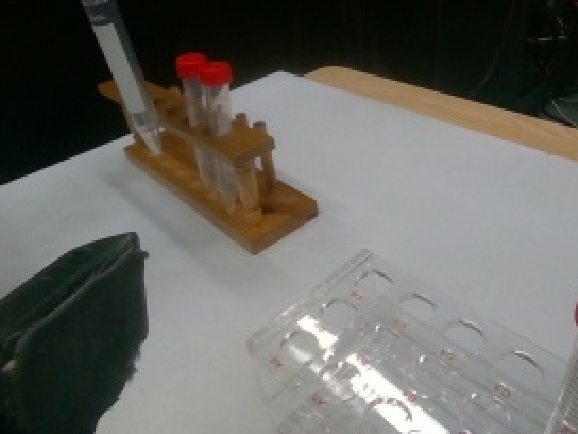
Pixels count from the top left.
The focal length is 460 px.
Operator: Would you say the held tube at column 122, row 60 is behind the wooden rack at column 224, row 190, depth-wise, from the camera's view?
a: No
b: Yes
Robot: a
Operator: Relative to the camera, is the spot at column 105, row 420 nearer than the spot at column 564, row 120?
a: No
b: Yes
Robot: b
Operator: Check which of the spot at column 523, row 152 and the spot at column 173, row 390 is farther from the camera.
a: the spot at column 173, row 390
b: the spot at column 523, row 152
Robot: b
